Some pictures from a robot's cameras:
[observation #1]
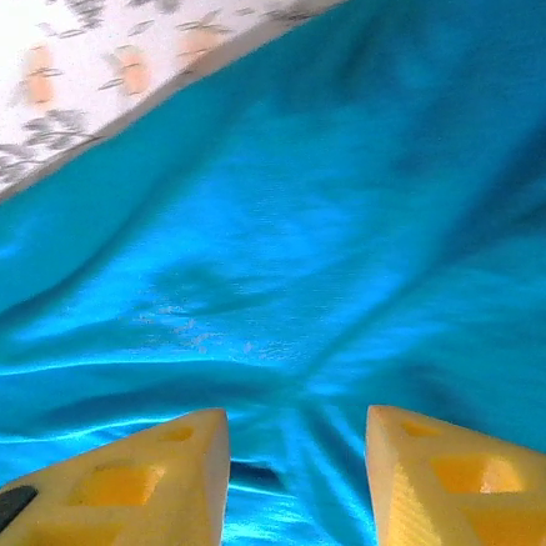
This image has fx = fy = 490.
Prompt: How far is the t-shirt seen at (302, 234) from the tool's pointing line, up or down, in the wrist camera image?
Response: up 1.6 cm

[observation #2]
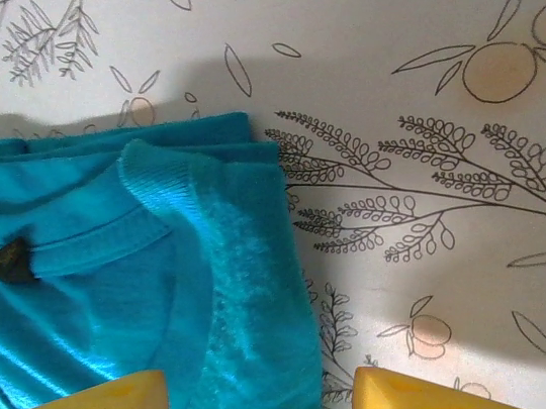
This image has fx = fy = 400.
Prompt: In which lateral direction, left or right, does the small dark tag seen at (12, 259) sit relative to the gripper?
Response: left

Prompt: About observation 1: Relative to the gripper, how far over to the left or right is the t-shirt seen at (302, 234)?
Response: right 0.2 cm

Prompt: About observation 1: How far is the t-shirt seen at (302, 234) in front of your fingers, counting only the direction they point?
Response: approximately 5.8 cm

